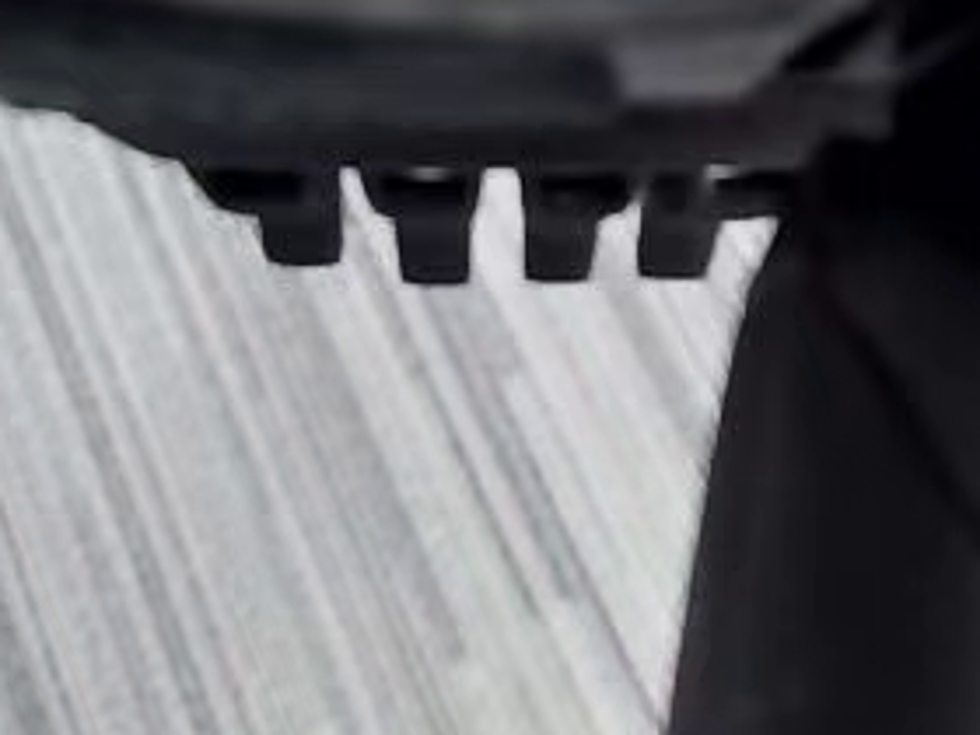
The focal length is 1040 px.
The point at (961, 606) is 0.547 metres above the floor.
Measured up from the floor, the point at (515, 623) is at 0.000 metres.
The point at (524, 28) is 0.543 metres above the floor.
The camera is 0.586 metres above the floor.
